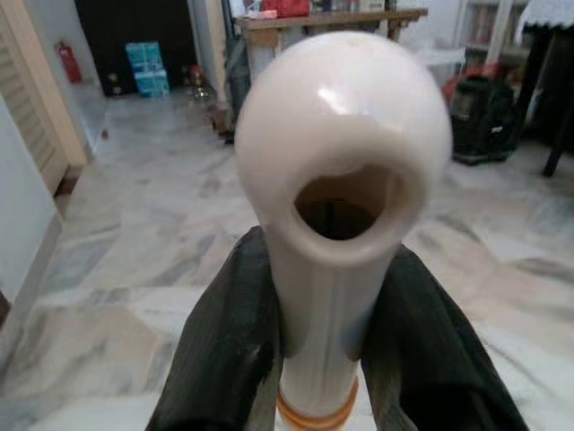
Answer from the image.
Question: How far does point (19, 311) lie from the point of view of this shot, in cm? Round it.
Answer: Somewhere near 108 centimetres.

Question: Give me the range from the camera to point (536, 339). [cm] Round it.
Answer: Close to 96 centimetres.

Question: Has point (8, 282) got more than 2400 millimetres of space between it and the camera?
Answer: no

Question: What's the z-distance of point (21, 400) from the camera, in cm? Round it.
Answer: I'd say 89 centimetres.

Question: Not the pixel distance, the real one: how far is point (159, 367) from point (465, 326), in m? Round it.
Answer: Estimated: 1.02 metres.

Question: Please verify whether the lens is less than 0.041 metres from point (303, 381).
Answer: no

